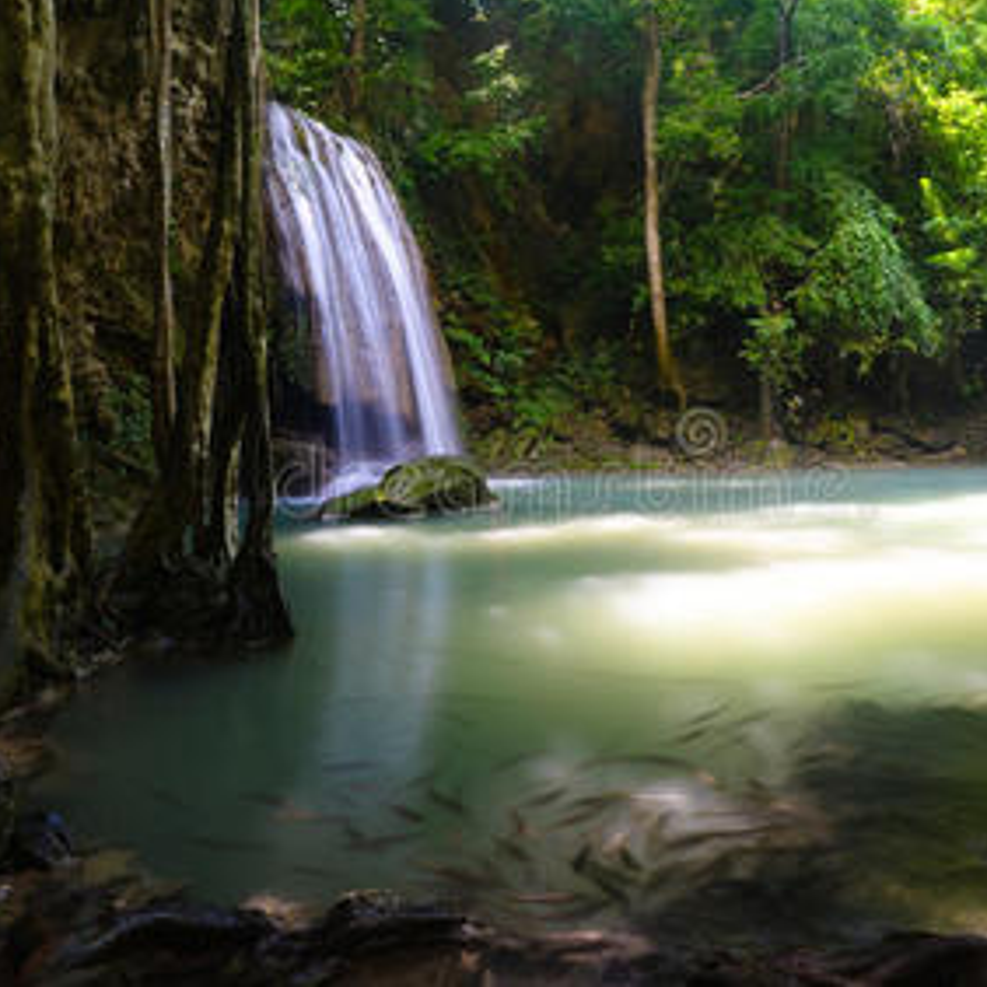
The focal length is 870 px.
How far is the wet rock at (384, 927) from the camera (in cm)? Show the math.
Edge pixels: (311, 931), (475, 923)
Actual size ~ 39.2 cm
Size in pixels = sqrt((475 - 311)**2 + (931 - 923)**2) = 164 px
Depth = focal length * actual size / size in pixels = 870 * 39.2 / 164 = 208.0 cm
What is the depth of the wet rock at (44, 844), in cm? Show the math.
Edge pixels: (13, 843), (72, 843)
Actual size ~ 17.7 cm
Size in pixels = 72 - 13 = 59 px
Depth = focal length * actual size / size in pixels = 870 * 17.7 / 59 = 261.0 cm
